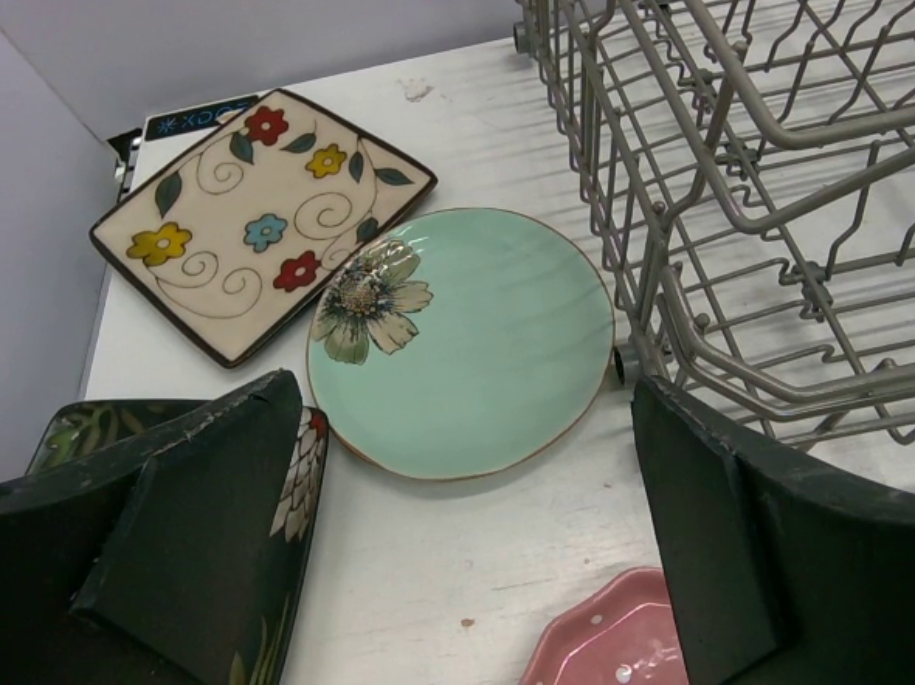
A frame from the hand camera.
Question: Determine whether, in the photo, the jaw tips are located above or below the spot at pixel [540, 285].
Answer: Below.

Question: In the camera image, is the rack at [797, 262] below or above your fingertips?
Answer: Above.

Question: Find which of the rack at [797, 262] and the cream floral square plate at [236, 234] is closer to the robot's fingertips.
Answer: The rack.

